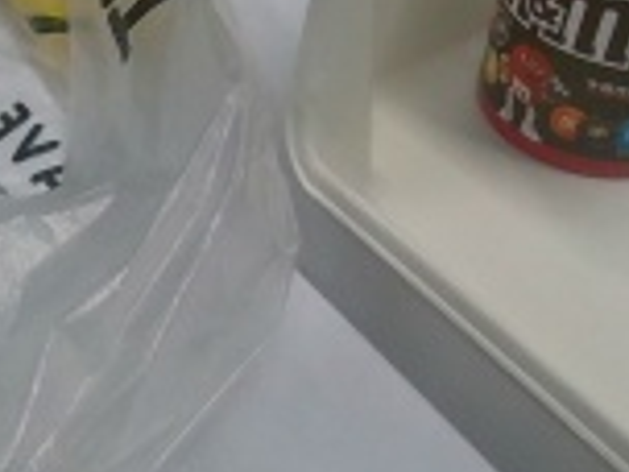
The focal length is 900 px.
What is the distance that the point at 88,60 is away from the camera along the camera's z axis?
0.239 m

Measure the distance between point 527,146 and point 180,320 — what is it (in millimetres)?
135

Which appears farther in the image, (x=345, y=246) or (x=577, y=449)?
(x=345, y=246)

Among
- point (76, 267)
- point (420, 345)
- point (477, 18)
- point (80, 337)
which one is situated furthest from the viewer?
point (477, 18)

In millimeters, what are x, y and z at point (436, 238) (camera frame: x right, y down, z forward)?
(30, 1, 232)

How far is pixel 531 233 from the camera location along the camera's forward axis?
23.6 centimetres

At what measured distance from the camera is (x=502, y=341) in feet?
0.593

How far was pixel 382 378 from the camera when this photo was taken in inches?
7.93

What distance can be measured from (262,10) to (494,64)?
88 mm

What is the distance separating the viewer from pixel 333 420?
0.635 feet

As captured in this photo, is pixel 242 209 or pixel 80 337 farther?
pixel 242 209

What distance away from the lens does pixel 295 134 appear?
0.212 meters

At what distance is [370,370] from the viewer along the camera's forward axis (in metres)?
0.203

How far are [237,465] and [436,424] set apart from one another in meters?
0.044

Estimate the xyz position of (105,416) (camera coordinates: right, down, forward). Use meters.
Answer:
(-0.034, 0.030, 0.144)

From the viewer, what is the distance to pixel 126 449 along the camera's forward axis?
0.153 metres

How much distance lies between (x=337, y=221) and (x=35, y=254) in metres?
0.068

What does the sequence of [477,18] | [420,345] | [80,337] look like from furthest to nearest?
[477,18]
[420,345]
[80,337]

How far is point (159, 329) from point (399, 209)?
103mm

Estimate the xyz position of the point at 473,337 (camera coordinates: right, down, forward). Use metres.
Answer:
(0.032, 0.021, 0.184)

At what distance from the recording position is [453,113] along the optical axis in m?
0.265

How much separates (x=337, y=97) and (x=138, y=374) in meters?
0.093

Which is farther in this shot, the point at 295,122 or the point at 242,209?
the point at 295,122
